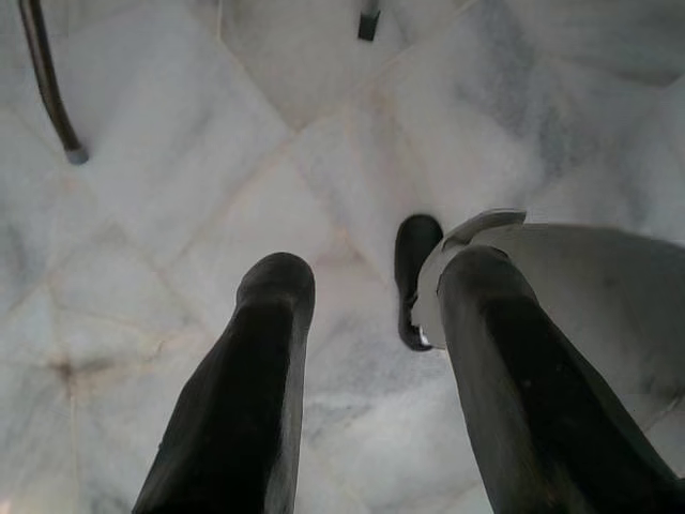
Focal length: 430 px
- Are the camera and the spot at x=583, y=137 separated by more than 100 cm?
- No.
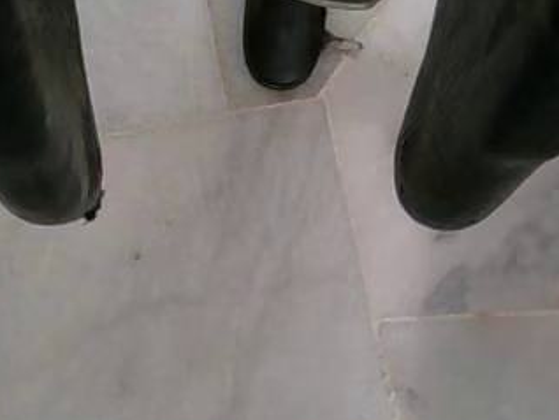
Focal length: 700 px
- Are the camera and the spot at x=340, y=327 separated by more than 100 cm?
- No.
